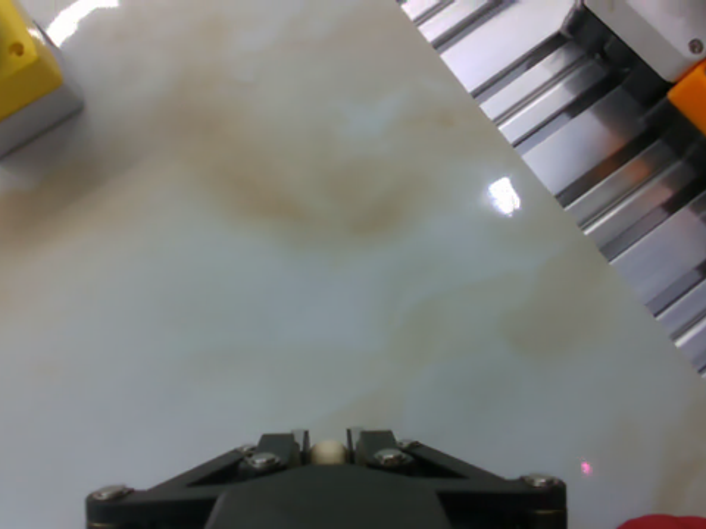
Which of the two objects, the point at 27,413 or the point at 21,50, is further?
the point at 27,413

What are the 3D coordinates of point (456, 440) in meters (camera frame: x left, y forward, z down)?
(-0.056, 0.363, 0.095)

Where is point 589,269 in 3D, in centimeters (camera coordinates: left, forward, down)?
(-13.3, 37.9, 0.3)

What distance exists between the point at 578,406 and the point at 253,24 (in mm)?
290

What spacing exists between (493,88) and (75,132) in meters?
0.248

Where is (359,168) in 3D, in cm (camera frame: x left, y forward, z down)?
(-0.4, 38.7, -5.6)

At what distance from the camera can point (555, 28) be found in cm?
40.5

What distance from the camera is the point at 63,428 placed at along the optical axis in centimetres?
36.1

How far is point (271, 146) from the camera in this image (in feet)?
1.273

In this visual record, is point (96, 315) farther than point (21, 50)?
Yes

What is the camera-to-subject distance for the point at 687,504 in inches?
14.16

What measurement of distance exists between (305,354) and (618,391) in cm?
17.3

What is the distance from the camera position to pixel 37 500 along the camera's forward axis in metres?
0.356

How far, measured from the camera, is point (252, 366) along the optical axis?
1.207ft

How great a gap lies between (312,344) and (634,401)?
0.585 ft

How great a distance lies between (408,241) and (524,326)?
3.16 inches

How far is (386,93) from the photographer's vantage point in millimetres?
394

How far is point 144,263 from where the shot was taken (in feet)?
1.233

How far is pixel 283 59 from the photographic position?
396 mm

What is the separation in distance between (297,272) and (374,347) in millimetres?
60

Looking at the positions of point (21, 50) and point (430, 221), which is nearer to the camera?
point (21, 50)
